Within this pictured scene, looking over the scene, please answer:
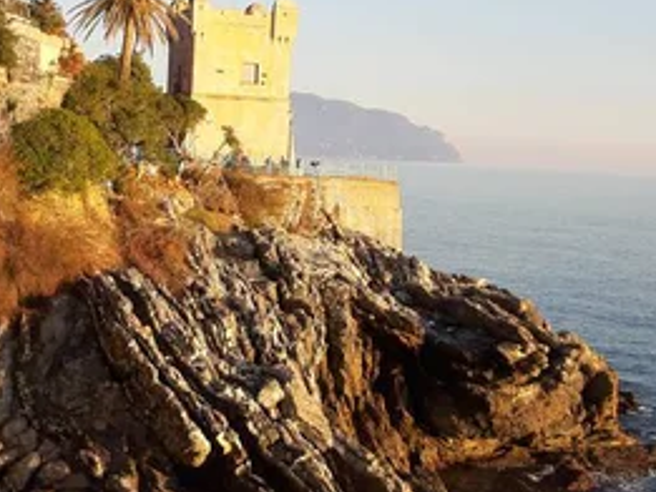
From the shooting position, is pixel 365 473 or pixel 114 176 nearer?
pixel 365 473

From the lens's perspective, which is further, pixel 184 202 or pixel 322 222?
pixel 322 222

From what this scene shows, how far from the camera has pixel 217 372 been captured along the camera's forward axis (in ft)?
72.4

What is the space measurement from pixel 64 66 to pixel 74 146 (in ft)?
63.0

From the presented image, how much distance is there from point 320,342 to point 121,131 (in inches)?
481

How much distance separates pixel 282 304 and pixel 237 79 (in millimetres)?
23869

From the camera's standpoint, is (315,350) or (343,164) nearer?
(315,350)

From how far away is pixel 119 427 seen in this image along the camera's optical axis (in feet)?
69.7

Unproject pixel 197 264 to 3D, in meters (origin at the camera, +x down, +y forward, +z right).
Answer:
(0.57, 28.20, -4.03)

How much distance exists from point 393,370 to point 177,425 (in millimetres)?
13355

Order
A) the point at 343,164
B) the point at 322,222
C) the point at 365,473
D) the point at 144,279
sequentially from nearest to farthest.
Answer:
1. the point at 365,473
2. the point at 144,279
3. the point at 322,222
4. the point at 343,164

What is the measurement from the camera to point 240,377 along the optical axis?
22465 millimetres

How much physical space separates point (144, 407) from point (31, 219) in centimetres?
759

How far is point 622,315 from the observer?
6291 centimetres

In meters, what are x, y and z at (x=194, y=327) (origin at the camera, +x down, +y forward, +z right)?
(2.09, 23.67, -3.44)

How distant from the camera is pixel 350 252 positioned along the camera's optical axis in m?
39.2

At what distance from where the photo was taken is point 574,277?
261 ft

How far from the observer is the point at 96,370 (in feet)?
74.2

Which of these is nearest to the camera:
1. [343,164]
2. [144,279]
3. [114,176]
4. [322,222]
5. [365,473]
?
[365,473]

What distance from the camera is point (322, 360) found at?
2912cm

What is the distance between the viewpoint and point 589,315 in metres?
61.7

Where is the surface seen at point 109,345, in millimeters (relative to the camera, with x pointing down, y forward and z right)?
(2466, 22654, -5435)

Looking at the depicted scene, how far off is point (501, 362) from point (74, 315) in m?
14.7
